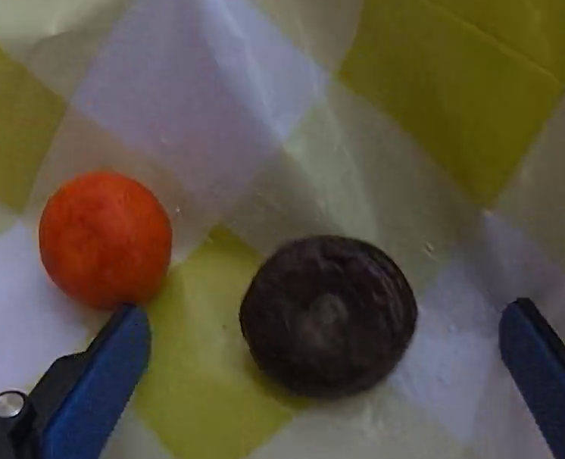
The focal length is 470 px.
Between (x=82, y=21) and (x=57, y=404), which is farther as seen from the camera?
(x=82, y=21)

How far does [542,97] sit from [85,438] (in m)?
0.119

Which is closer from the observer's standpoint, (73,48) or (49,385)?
(49,385)

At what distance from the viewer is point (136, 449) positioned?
0.365ft

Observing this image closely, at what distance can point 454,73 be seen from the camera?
10.0cm

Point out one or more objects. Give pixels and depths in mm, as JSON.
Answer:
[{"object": "orange fruit", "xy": [104, 237], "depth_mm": 110}, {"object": "dark fruit", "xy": [326, 313], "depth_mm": 99}]

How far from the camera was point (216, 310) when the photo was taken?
129 millimetres

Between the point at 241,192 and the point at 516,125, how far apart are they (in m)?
0.073

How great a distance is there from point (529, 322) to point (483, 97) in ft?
0.173

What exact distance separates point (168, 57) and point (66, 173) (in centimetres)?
4.9

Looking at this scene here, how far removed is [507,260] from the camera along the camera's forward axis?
10.6 centimetres

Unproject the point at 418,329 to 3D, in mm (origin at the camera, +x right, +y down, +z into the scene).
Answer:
(35, 27, 117)

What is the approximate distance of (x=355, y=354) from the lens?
0.318 feet

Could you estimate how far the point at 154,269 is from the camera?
119 mm

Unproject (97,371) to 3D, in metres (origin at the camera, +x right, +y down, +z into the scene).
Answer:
(-0.039, 0.030, 0.090)

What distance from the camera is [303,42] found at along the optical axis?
12.2cm

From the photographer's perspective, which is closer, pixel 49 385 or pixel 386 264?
pixel 49 385

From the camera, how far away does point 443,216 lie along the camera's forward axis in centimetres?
11.4
